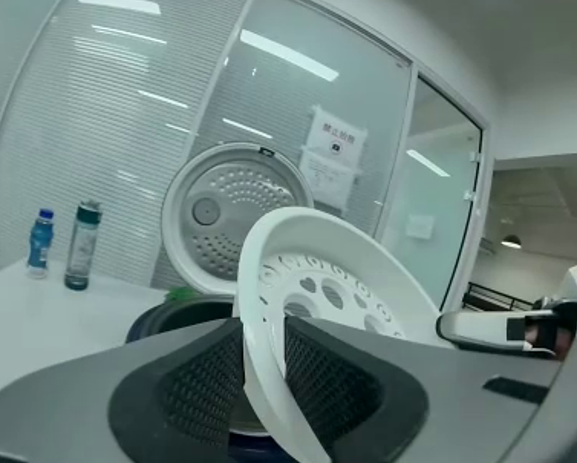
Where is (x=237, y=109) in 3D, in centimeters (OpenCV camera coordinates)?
(-23.2, -57.4, 98.1)

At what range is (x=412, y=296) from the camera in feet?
0.711

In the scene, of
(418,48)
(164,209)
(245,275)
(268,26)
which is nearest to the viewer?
(245,275)

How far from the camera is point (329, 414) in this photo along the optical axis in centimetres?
7.9

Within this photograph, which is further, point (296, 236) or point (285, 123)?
point (285, 123)

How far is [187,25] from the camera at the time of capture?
2.699ft

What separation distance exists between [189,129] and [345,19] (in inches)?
45.17

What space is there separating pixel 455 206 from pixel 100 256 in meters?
2.340

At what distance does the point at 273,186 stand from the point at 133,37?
1.178m

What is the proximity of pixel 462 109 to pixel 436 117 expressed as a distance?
290 millimetres

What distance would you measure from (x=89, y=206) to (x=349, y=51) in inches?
58.18

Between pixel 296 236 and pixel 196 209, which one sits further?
pixel 196 209

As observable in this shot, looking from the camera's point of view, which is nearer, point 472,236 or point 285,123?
point 285,123

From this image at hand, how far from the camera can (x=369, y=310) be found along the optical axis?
0.680ft

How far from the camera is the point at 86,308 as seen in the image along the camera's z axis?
18.07 inches

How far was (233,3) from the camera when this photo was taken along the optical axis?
2.849 ft

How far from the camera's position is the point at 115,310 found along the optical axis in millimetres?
519

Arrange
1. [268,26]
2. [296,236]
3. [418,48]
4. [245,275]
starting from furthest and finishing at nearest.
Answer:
[418,48]
[268,26]
[296,236]
[245,275]

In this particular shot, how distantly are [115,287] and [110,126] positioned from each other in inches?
28.80

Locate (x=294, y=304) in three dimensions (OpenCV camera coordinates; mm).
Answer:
(5, 52, 163)

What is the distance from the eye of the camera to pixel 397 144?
1.282 meters

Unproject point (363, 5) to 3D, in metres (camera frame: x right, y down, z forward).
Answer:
(0.533, -1.432, 1.073)

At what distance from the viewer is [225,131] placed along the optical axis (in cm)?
98.1
